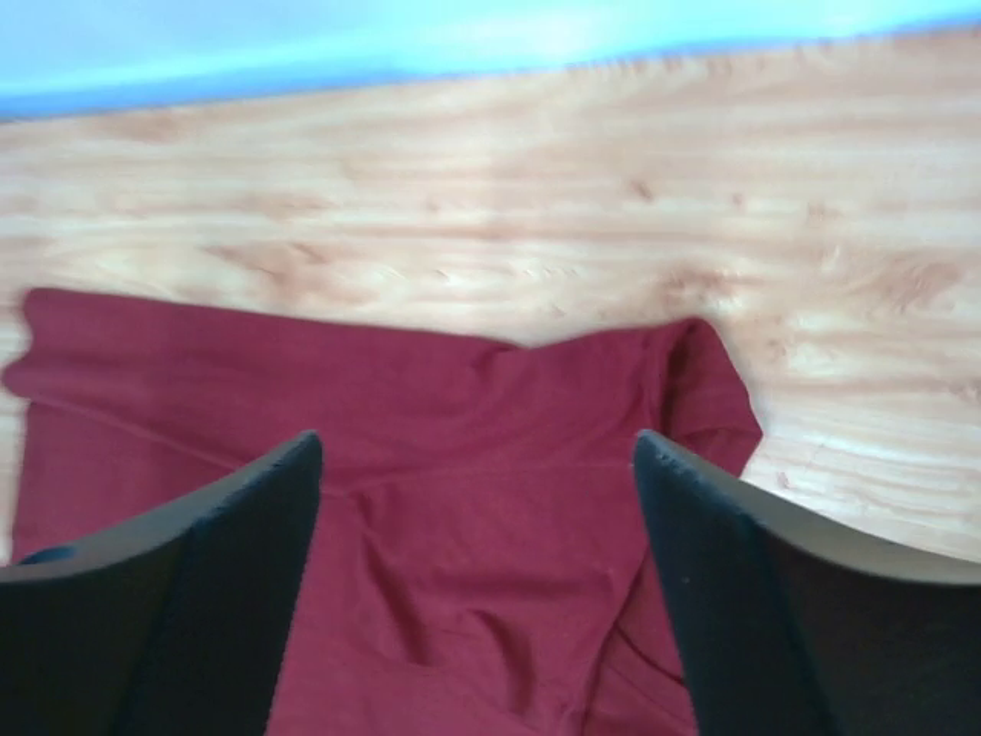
- Along the approach direction, how far is the red cloth at (x=482, y=594) past the fingertips (cm)? Use a full sentence.
- Looking down the gripper's axis, the fingertips are behind the red cloth at (x=482, y=594) by 6.0 centimeters.
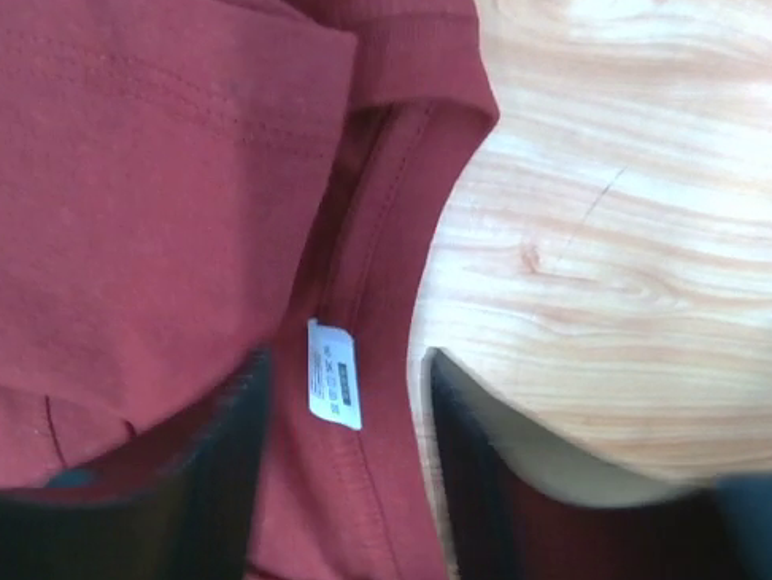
- Along the approach direction, how far is the dark red t-shirt at (x=161, y=134) past the fingertips (cm)? Use a full sentence.
- Looking down the gripper's axis, the fingertips are behind the dark red t-shirt at (x=161, y=134) by 2.9 centimeters.
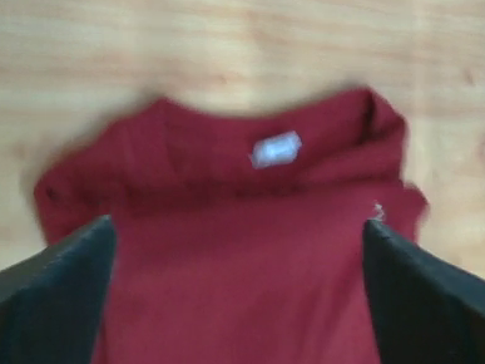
- Along the approach direction, how far is the red cloth at (x=236, y=358) past the fingertips (cm)? Use a full sentence.
- Looking down the gripper's axis, the fingertips are behind the red cloth at (x=236, y=358) by 1.5 centimeters.
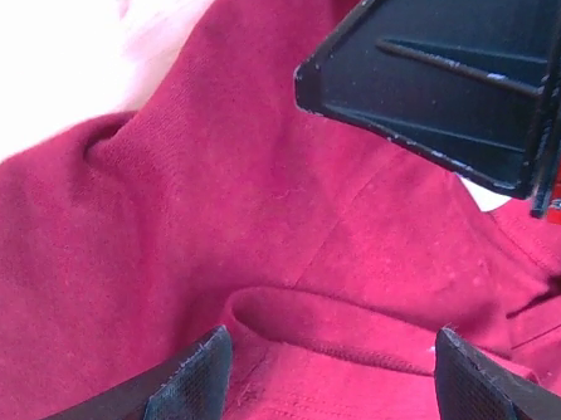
- Along the approach direction, how far is the dark red t-shirt at (x=220, y=205) past the fingertips (cm)? Use a full sentence.
- Looking down the gripper's axis, the fingertips are behind the dark red t-shirt at (x=220, y=205) by 4.8 centimeters.
